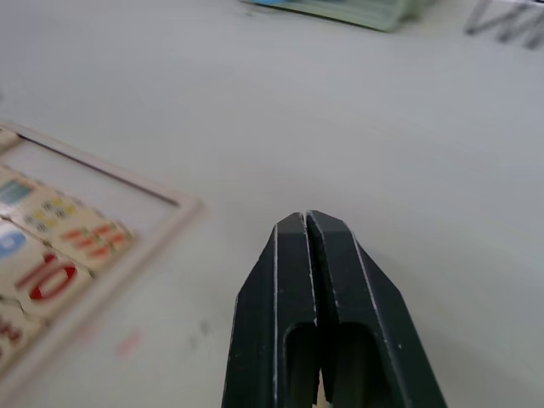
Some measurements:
1. Distance from camera to the point at (128, 347): does it exceed 0.1 m? Return JSON.
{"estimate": true}
2. From this vantage point, how far off is the point at (70, 197), in meters? Return JSON.
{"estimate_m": 0.197}
3. So how far away from us is the point at (283, 295) in this picture, in meters? Return JSON.
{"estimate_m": 0.063}
4. Need depth of the point at (117, 218) from the camera. [meters] Return JSON.
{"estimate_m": 0.187}
5. Which is closest to the camera between the point at (6, 140) and the point at (48, 240)? Return JSON.
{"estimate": "point at (48, 240)"}
6. So is the point at (107, 307) further from the camera than 0.072 m, would you say? Return JSON.
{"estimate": true}
